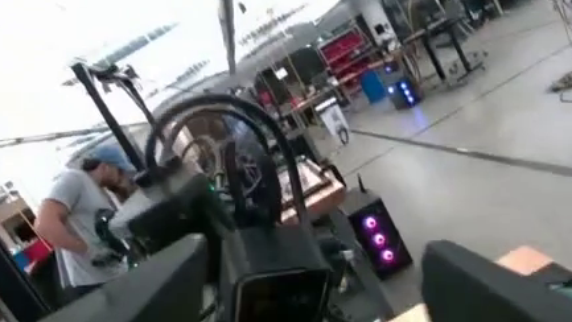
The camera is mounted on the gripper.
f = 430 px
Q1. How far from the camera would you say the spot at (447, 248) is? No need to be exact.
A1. Close to 9 centimeters.

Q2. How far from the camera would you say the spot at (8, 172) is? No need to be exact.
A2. Close to 468 centimeters.

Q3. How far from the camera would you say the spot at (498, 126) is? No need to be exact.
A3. Close to 395 centimeters.

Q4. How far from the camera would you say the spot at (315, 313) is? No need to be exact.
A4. Close to 21 centimeters.

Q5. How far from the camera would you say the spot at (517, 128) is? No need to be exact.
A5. Close to 369 centimeters.

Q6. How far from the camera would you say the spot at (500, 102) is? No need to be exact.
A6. Close to 452 centimeters.

